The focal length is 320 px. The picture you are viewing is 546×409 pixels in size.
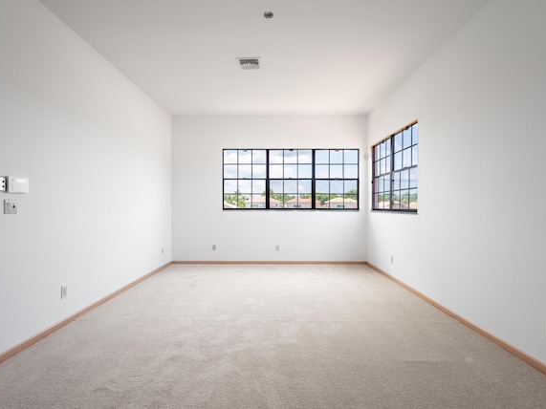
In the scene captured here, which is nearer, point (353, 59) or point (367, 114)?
point (353, 59)

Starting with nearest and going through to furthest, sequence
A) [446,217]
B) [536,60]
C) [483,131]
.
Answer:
[536,60] → [483,131] → [446,217]

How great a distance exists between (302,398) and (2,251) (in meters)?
2.39

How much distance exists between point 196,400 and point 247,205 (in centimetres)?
472

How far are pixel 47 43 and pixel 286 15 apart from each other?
2182 mm

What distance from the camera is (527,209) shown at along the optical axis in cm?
244

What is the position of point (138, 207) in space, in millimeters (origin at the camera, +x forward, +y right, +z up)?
(4829, -2042, -51)

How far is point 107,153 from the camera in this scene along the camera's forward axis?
3930mm

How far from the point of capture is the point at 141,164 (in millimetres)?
4935

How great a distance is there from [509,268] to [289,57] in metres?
3.06

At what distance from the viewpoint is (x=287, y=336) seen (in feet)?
9.25

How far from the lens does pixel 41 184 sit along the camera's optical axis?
9.16 feet

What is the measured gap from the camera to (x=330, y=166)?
21.1 ft

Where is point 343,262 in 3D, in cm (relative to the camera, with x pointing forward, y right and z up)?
(636, 138, -114)

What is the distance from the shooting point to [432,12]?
2976mm

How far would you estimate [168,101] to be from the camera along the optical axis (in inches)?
215

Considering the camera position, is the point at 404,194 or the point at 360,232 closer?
the point at 404,194

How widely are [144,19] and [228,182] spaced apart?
368cm

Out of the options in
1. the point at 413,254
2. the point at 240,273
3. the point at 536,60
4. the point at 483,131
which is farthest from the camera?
the point at 240,273

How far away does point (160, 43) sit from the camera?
11.4 ft

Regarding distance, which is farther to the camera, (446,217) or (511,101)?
(446,217)

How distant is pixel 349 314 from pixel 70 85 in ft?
12.1

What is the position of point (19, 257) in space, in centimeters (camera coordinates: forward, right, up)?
(254, -203, -43)
